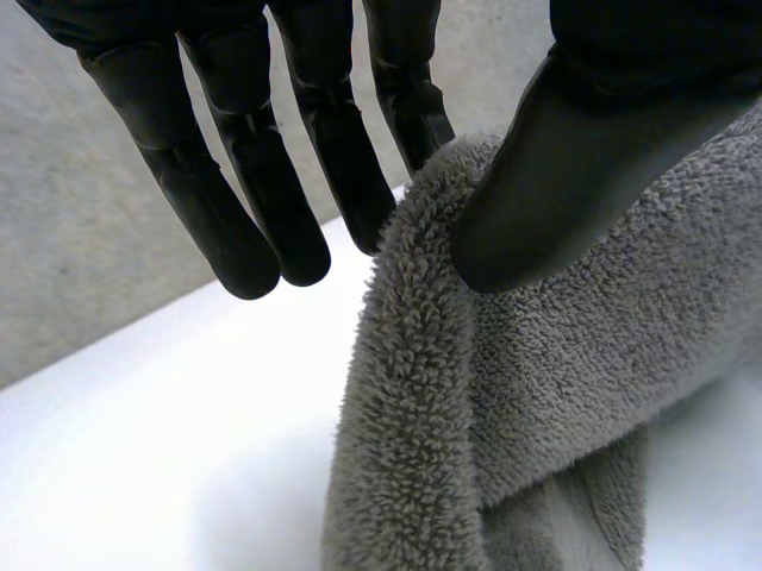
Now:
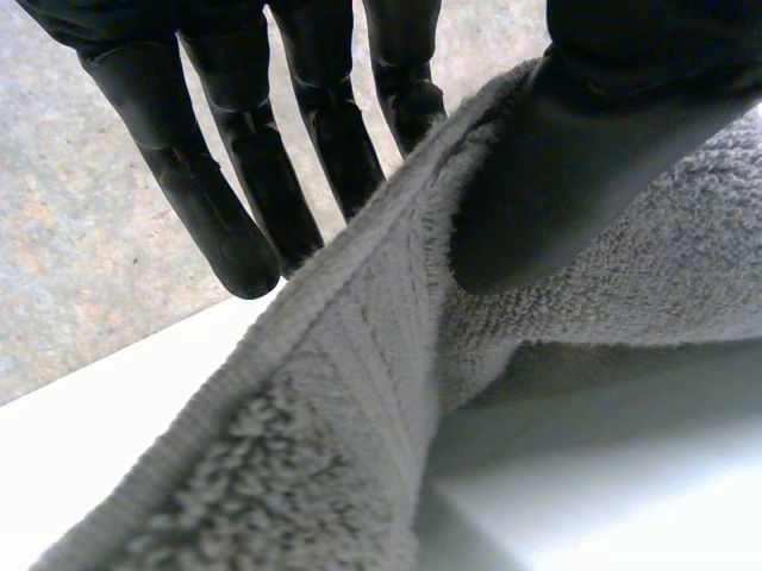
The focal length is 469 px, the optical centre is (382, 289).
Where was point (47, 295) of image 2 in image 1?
out of view
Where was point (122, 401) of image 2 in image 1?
[57, 432]
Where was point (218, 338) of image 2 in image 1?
[158, 355]
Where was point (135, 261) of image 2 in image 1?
[63, 270]
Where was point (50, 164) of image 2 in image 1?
out of view
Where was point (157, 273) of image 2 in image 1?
[89, 281]
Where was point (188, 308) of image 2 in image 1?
[125, 316]
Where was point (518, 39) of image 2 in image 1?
[462, 27]
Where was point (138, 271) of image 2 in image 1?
[67, 281]
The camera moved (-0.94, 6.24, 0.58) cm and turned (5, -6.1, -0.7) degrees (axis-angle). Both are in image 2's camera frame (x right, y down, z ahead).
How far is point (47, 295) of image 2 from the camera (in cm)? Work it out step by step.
Match in image 1: out of view, so can't triangulate
Depth ≈ 57.2 cm
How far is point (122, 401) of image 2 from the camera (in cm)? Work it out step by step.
Match in image 1: (57, 432)
Lens distortion: small
With the camera's turn undone = (57, 432) rotated by (-5, 6.1, 0.7) degrees = (116, 463)
Parallax in y = 463 − 401 = 62 px
Pixels from centre = 463 − 289 = 174 px
Depth = (focal length × move down − pixels from centre × move ahead) ÷ parallax = (469 × 6.24 − 174 × 0.58) ÷ 62 = (2926.56 − 100.92) ÷ 62 = 2825.64 ÷ 62 = 45.6 cm
